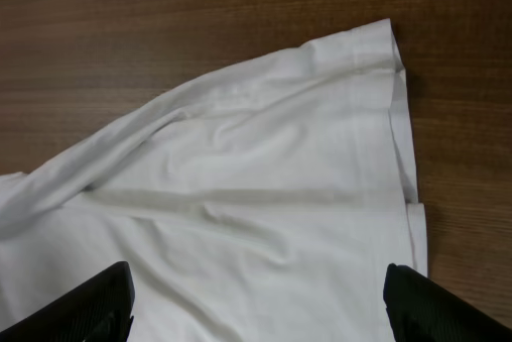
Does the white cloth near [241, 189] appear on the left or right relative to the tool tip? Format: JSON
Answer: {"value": "left"}
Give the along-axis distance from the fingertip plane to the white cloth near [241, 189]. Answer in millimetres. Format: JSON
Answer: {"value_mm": 146}
